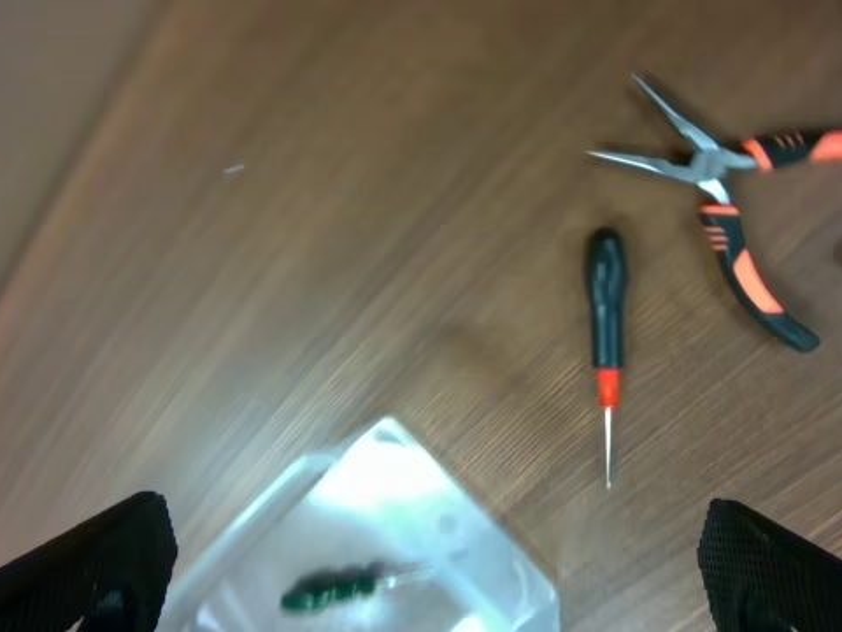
If the gripper slid straight sideways into the pliers near (820, 146), which side of the pliers near (820, 146), as the camera sees it, would take the hit, left or right? Format: JSON
=> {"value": "left"}
Panning a tight window horizontally from the pliers near (820, 146) toward the screwdriver near (606, 262): is that a pan to the right or left? Format: JSON
=> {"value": "left"}
After spinning the image half a turn, is the screwdriver near (606, 262) on the right-hand side? Format: JSON
=> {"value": "no"}
